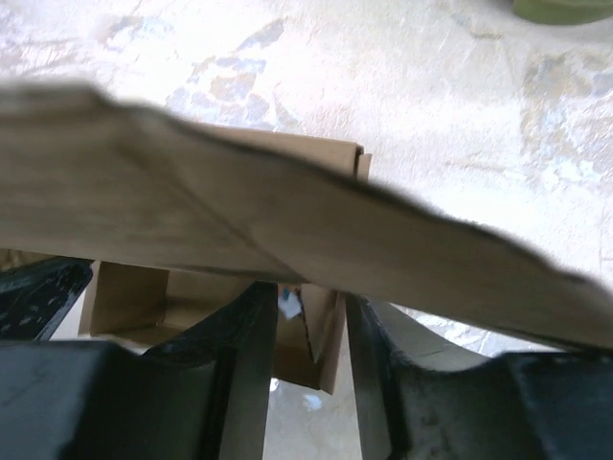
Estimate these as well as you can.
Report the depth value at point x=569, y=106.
Roughly 0.209m.
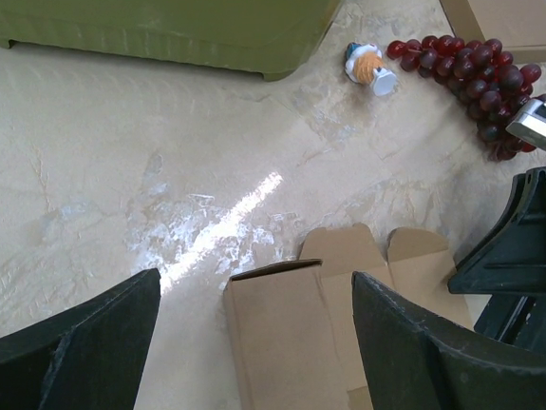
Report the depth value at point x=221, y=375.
Roughly 0.296m.
